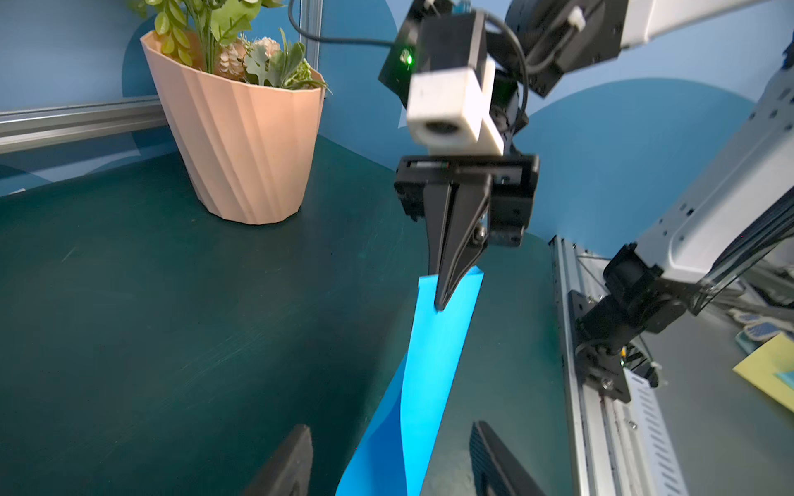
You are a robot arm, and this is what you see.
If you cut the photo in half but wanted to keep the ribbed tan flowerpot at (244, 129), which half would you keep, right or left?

Left.

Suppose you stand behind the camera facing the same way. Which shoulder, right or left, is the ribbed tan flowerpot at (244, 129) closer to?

Left.

